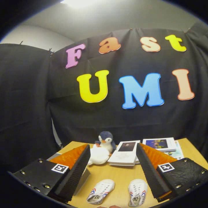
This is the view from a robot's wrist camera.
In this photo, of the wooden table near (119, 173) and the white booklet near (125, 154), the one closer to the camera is the wooden table.
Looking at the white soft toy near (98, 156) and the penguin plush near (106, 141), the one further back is the penguin plush.
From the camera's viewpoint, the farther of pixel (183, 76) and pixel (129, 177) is pixel (183, 76).
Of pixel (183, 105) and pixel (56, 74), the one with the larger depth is pixel (56, 74).
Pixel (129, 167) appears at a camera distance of 43.3 cm.
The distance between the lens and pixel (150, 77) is 69.9 cm.
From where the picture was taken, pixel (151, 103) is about 70.3 cm away.
